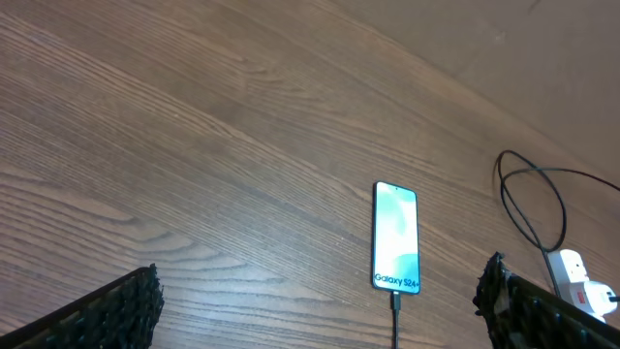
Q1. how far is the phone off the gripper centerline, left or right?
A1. I'd say 125 mm right.

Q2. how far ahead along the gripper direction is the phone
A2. 326 mm in the pointing direction.

